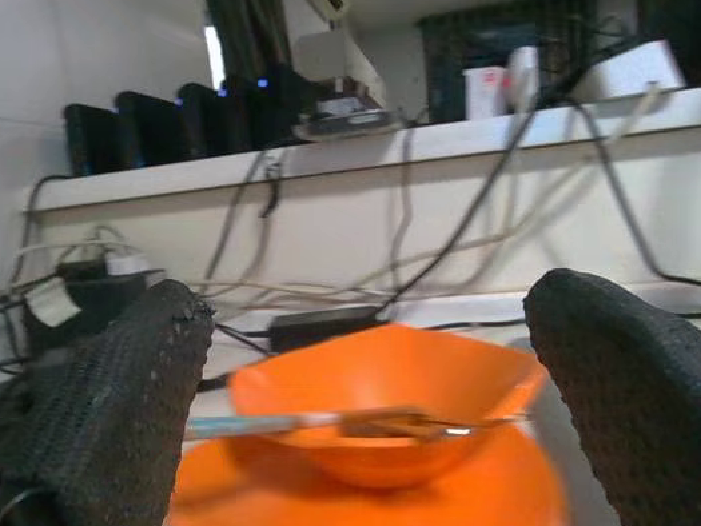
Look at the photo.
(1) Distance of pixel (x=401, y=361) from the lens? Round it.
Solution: Pixel (x=401, y=361) sits about 43 cm away.
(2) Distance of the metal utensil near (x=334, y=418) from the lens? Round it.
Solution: The metal utensil near (x=334, y=418) sits about 31 cm away.
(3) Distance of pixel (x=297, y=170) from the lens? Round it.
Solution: Pixel (x=297, y=170) sits about 65 cm away.
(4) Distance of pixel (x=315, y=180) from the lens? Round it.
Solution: Pixel (x=315, y=180) sits about 67 cm away.
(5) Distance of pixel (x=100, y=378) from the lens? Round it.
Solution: Pixel (x=100, y=378) sits about 7 cm away.
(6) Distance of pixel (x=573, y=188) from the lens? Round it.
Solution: Pixel (x=573, y=188) sits about 62 cm away.
